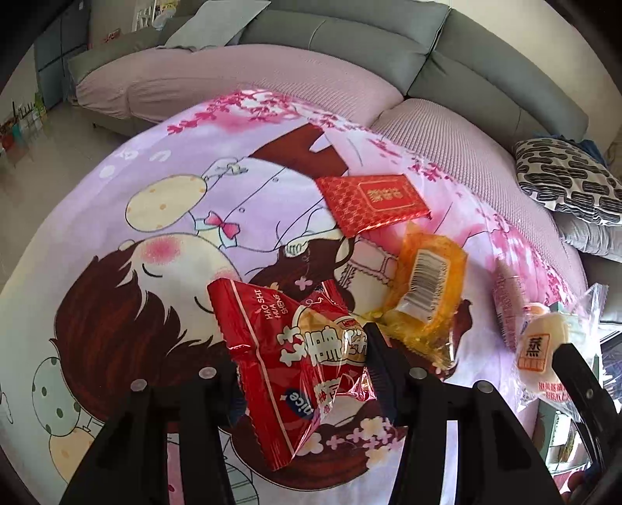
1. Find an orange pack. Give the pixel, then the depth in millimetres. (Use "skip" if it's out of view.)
(x=423, y=300), 130 mm
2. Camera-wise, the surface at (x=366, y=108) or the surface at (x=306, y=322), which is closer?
the surface at (x=306, y=322)
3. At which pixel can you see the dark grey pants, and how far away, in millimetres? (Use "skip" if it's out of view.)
skip
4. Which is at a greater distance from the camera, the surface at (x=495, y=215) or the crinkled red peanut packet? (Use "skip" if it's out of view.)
the surface at (x=495, y=215)
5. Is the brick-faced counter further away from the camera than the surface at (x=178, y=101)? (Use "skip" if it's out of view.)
skip
